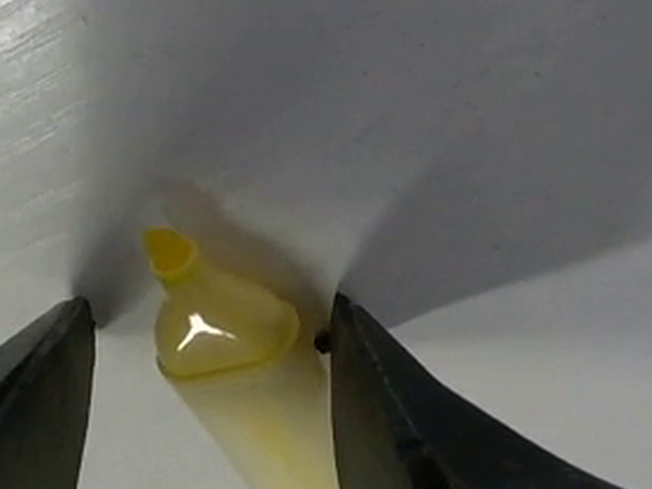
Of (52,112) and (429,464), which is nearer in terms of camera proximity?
(429,464)

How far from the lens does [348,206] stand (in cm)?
13.2

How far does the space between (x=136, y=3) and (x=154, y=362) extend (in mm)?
71

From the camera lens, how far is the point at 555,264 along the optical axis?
0.462ft

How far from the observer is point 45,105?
117 mm

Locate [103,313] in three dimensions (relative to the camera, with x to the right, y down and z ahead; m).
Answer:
(-0.037, 0.011, 0.148)

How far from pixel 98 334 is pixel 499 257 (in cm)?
6.6

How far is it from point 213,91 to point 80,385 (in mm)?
51

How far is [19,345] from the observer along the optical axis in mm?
119

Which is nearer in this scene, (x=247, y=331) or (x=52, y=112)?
(x=52, y=112)

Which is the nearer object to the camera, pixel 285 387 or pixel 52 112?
pixel 52 112

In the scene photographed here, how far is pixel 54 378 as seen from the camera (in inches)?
4.71

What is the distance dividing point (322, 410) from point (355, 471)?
0.134ft

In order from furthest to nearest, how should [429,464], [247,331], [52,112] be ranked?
[247,331]
[52,112]
[429,464]

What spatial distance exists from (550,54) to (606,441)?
9.0cm

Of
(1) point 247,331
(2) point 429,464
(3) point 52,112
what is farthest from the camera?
(1) point 247,331

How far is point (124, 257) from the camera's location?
0.454 ft

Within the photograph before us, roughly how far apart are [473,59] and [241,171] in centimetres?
3.5

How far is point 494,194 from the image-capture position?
0.426ft

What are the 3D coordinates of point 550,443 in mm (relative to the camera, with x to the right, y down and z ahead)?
(42, 37, 177)

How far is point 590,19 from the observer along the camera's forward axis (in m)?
0.110

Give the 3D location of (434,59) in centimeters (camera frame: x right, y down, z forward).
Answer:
(1.3, -2.3, 11.3)

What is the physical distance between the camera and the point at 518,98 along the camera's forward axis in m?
0.118
